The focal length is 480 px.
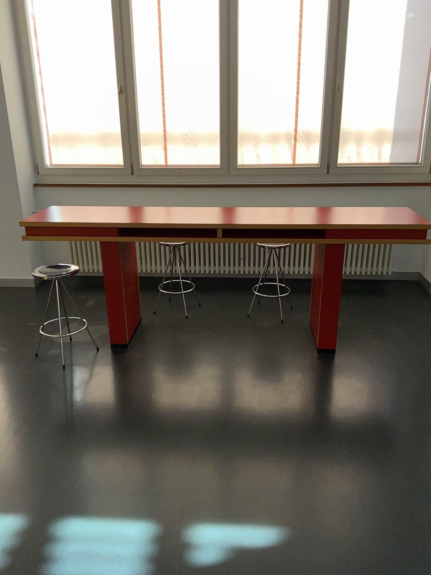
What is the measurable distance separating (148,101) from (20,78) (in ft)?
3.52

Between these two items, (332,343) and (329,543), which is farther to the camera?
(332,343)

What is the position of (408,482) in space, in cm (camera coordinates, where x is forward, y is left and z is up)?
(210, -85, -88)

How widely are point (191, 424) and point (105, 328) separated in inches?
50.8

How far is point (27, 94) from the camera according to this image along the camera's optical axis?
406 cm

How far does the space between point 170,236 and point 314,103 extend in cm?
211

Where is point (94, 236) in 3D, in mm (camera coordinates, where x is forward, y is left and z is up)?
(2984, 749, 282)

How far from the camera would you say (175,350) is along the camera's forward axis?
3262mm

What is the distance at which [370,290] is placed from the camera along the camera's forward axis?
4.28 m

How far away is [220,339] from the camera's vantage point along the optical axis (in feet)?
11.2

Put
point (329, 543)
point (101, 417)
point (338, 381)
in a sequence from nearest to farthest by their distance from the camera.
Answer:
point (329, 543)
point (101, 417)
point (338, 381)

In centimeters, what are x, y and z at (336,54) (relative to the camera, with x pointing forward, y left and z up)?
(395, -101, 187)

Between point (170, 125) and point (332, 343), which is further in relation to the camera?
point (170, 125)

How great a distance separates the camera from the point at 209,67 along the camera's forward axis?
4.11 metres

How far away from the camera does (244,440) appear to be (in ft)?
7.81

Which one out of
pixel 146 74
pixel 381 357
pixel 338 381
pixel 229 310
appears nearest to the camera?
pixel 338 381

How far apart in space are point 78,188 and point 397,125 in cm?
291

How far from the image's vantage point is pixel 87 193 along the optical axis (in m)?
4.42

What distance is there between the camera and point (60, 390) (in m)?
2.79

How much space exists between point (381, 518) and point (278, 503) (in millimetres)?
411

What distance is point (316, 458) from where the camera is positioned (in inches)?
88.6

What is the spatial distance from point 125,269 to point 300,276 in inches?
77.1

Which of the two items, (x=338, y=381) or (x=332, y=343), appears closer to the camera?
(x=338, y=381)
